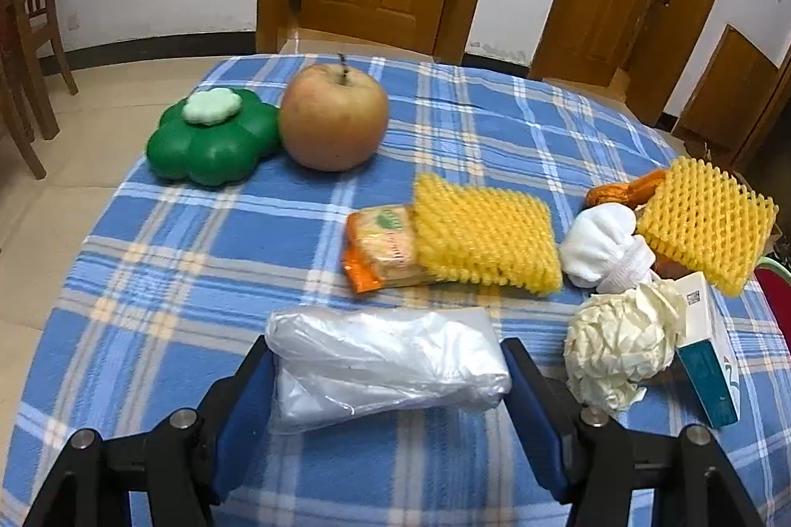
To fit around the plastic bag located at <344, 365>, the fingers should spread 3.0 cm.
In this image, the depth of the brown apple is roughly 19.5 cm.
